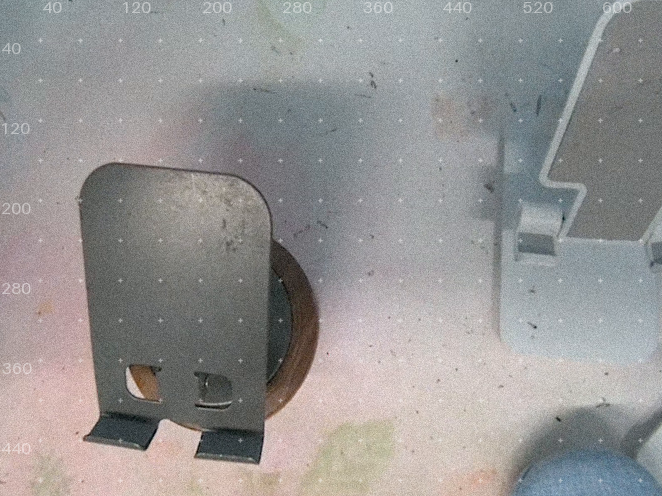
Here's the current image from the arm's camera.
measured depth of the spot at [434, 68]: 30.0 centimeters.
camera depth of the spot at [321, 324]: 26.7 centimeters.
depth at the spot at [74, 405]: 26.2 centimeters.
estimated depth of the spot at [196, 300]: 19.8 centimeters.
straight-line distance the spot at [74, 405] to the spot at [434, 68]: 23.8 centimeters.
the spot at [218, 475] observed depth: 24.9 centimeters.
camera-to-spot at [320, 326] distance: 26.6 centimeters.
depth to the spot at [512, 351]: 25.9 centimeters.
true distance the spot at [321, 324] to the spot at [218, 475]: 8.2 centimeters.
